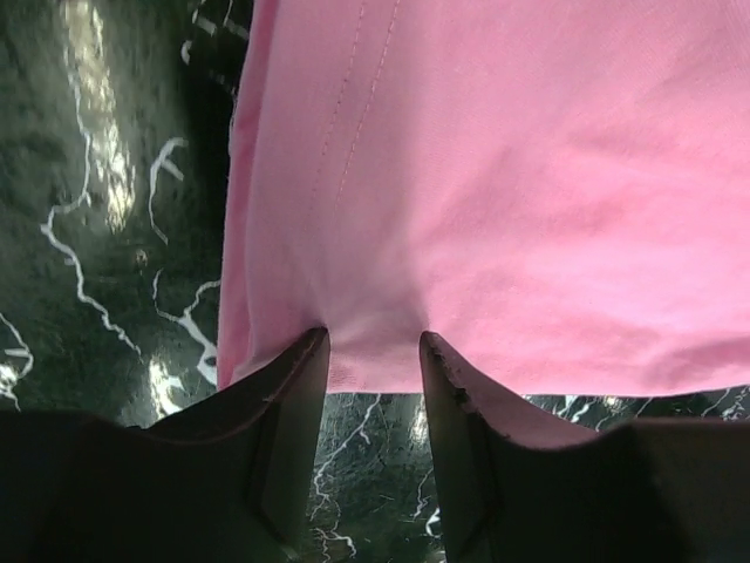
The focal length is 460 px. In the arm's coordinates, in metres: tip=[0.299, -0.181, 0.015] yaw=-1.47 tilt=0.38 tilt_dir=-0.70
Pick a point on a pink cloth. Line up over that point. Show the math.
Pink cloth: pixel (511, 178)
Spot straight below the gripper: (361, 323)
Offset right in the image: about 0.046 m
Offset up in the image: about 0.050 m
Image right, in the arm's axes = (cos(yaw), sin(yaw)) = (cos(-1.47), sin(-1.47)) = (0.101, -0.995)
Image up, in the arm's axes = (-sin(yaw), cos(yaw)) = (0.995, 0.101)
Move = offset right * image right + offset up * image up = 0.046 * (0.101, -0.995) + 0.050 * (0.995, 0.101) = (0.054, -0.041) m
Goal = tip + move = (0.299, -0.181) + (0.054, -0.041) = (0.353, -0.222) m
Distance to move = sqrt(0.054^2 + (-0.041)^2) = 0.068 m
Lined up before moving (within 0.02 m)? 0.068 >= 0.02, so no
